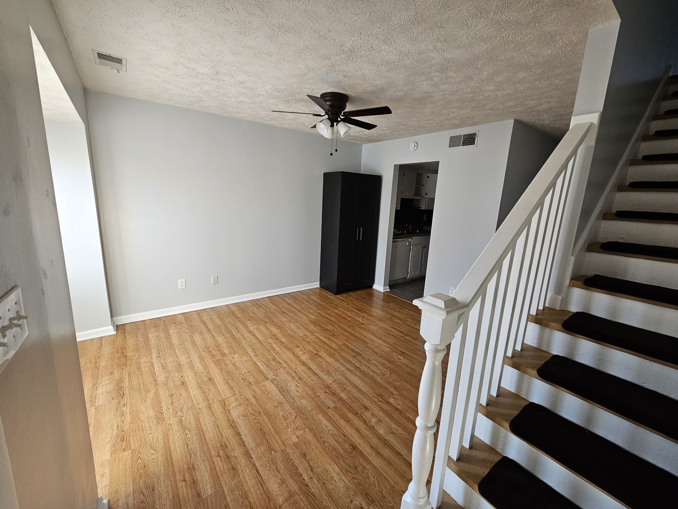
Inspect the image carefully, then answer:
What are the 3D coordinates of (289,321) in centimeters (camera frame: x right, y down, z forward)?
(-62, 84, 352)

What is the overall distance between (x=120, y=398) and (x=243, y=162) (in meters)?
2.86

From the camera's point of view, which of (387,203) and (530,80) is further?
(387,203)

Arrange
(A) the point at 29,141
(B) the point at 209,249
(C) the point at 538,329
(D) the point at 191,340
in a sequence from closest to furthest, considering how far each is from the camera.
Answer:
(A) the point at 29,141 → (C) the point at 538,329 → (D) the point at 191,340 → (B) the point at 209,249

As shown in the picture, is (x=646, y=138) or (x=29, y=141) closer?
(x=29, y=141)

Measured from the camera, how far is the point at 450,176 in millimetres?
3738

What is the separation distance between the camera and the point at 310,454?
1.73 meters

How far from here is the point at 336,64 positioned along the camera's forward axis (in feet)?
6.61

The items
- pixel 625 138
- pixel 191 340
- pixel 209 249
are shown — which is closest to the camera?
pixel 625 138

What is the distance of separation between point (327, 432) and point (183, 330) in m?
2.16

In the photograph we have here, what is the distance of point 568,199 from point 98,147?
13.2ft

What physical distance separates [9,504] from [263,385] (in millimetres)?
1934

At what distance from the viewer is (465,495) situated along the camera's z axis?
1.18 m

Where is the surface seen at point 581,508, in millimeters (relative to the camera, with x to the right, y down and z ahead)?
(881, 921, 1021)

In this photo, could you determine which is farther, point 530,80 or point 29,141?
point 530,80

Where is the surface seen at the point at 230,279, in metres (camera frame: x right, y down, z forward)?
(-1.53, 0.35, 3.97)

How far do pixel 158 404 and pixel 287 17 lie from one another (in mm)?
2693

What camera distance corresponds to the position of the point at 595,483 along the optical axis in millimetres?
963

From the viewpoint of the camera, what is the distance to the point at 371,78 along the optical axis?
222 cm

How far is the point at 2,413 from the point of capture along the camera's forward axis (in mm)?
557

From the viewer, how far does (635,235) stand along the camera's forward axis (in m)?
1.75

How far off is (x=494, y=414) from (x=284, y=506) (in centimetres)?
115

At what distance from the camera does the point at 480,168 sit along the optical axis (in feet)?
11.3
